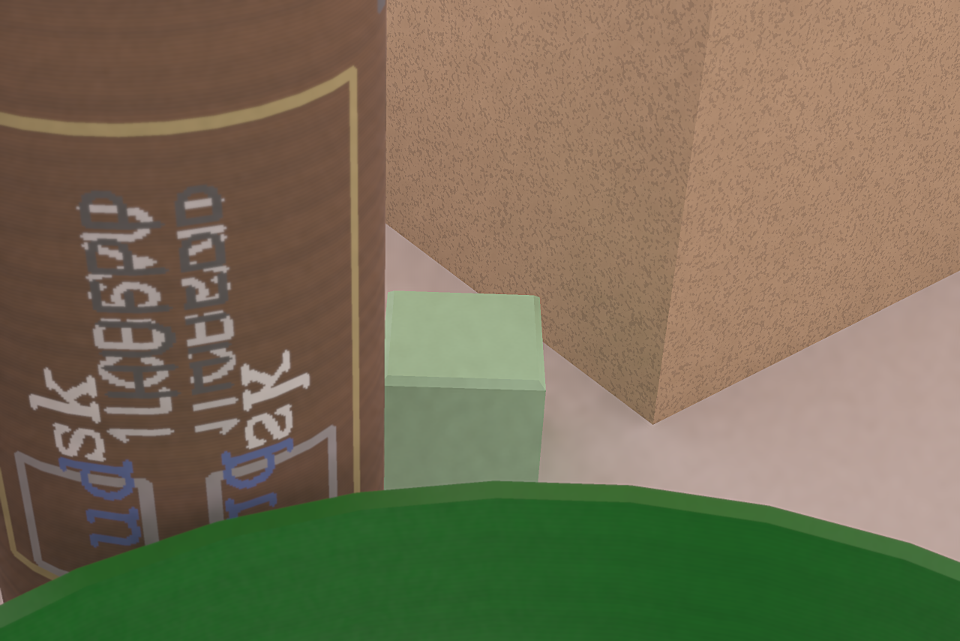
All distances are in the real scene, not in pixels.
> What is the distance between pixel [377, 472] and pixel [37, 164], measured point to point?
Approx. 68 mm.
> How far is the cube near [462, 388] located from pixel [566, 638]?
Approx. 77 mm.
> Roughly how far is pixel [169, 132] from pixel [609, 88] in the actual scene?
Approx. 133 mm.
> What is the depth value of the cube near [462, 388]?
Approx. 244 mm.
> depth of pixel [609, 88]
Approx. 258 mm.
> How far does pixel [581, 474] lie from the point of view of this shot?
Approx. 268 mm.
